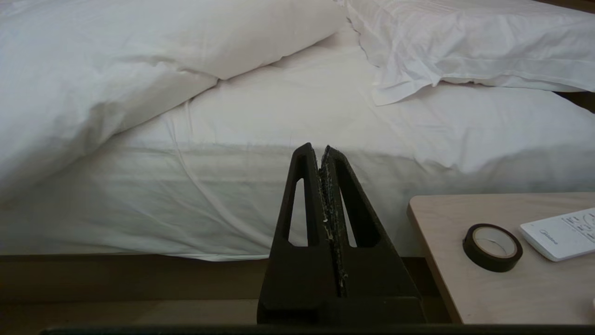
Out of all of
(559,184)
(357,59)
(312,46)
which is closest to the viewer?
(559,184)

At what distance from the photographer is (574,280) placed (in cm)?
31.9

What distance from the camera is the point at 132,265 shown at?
699 mm

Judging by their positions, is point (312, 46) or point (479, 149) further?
point (312, 46)

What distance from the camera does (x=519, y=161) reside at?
437 millimetres

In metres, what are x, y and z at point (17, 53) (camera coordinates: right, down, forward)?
(-0.423, -0.172, 0.457)

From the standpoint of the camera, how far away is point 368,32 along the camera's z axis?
705mm

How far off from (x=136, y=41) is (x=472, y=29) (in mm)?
538

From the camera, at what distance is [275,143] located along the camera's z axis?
435 mm

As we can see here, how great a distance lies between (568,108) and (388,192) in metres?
0.326

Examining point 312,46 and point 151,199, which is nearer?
point 151,199

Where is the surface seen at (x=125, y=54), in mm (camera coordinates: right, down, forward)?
(-261, -170, 455)

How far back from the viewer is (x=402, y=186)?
0.447 meters

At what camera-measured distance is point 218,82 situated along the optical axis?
557 millimetres

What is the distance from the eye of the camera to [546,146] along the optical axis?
434 mm

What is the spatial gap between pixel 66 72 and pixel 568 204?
0.744 metres

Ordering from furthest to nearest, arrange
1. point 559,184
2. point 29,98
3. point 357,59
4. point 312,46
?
point 312,46 > point 357,59 > point 559,184 > point 29,98

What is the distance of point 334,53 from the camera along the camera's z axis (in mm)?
682

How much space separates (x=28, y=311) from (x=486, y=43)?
1192 millimetres

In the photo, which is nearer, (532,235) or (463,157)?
(532,235)

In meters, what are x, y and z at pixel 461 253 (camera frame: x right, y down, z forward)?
(0.188, 0.099, 0.346)

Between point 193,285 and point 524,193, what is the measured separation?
0.718m

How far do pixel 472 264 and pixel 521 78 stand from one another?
0.372m
